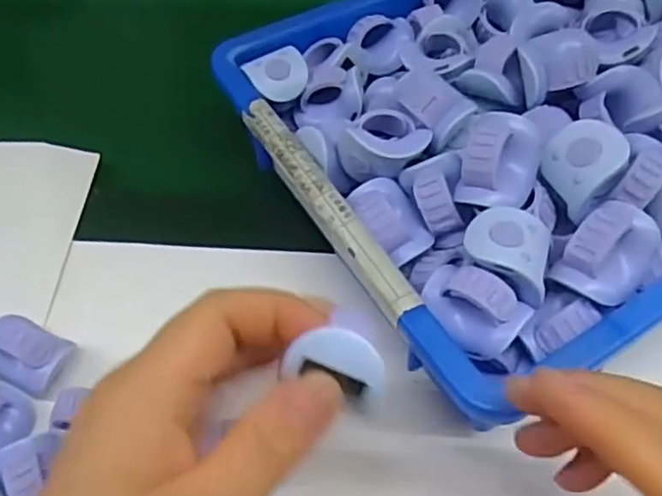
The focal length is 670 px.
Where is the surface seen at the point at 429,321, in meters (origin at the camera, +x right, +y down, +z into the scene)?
(0.038, 0.029, 0.262)

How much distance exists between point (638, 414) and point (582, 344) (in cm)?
6.7

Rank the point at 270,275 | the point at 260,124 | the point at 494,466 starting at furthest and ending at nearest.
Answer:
the point at 270,275 > the point at 260,124 > the point at 494,466

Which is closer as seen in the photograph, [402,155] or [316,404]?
[316,404]

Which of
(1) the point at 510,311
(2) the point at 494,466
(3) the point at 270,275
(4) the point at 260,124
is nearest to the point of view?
(1) the point at 510,311

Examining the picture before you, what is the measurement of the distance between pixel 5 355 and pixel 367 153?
7.58 inches

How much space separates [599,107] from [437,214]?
0.093 meters

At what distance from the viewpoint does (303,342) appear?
192 mm

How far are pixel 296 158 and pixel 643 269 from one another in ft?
0.508

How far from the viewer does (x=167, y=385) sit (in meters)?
0.187

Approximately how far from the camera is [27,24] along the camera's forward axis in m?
1.595

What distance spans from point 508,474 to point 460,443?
2.3 centimetres

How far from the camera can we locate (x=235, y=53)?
1.188 ft

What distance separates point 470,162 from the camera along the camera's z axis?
280mm

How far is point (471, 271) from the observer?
0.271 metres

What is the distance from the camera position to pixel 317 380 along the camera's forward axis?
191 millimetres

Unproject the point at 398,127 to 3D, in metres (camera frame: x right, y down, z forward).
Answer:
(0.032, -0.056, 0.314)

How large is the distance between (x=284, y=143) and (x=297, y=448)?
0.547 ft

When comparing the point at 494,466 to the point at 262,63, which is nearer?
the point at 494,466

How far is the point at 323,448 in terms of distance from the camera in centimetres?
29.1

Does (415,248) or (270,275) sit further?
(270,275)

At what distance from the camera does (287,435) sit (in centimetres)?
18.8

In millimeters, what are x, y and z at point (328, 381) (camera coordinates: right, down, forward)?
(-1, 38, 192)
